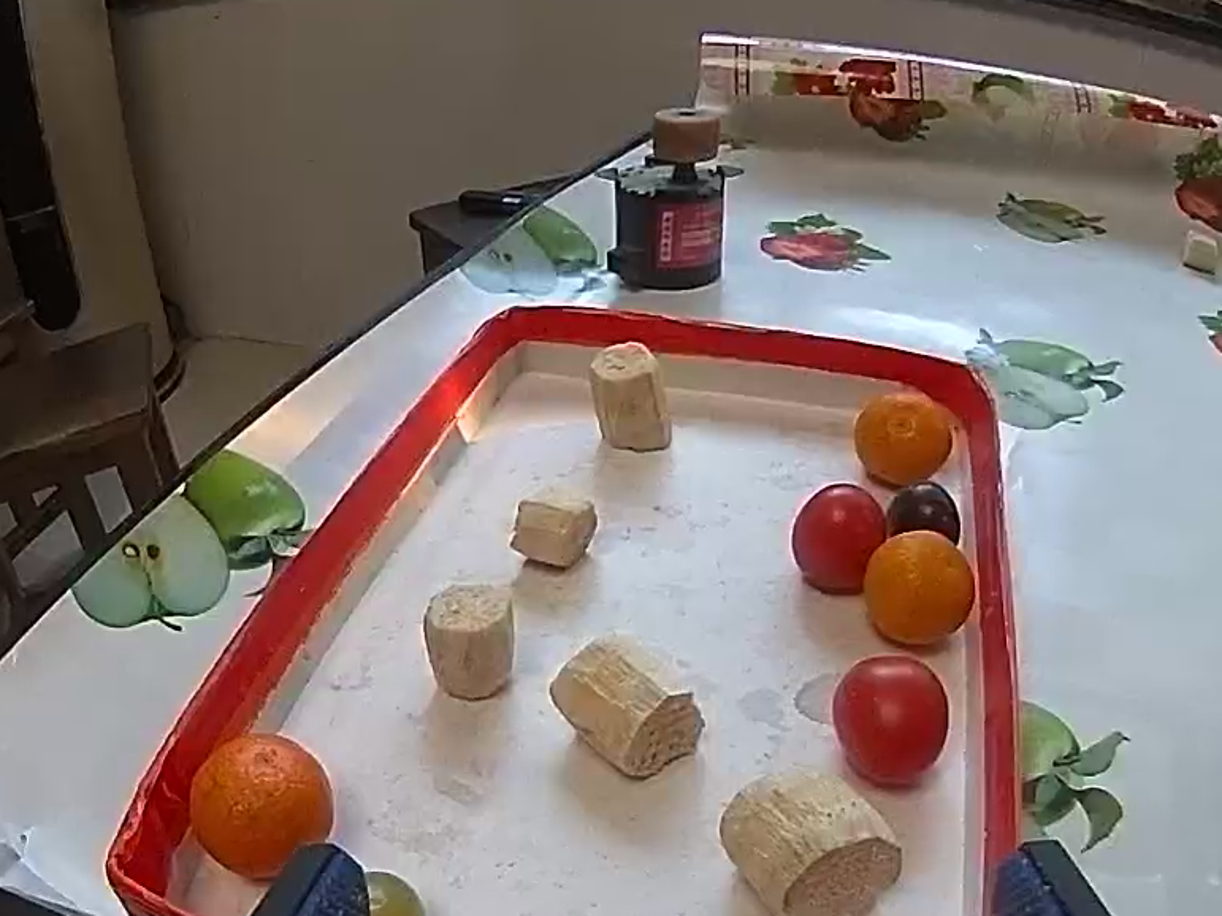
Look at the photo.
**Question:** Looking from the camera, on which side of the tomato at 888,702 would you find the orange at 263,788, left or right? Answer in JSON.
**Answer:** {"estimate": "left"}

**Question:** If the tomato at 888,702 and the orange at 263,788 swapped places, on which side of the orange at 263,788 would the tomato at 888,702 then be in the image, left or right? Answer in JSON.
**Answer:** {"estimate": "left"}

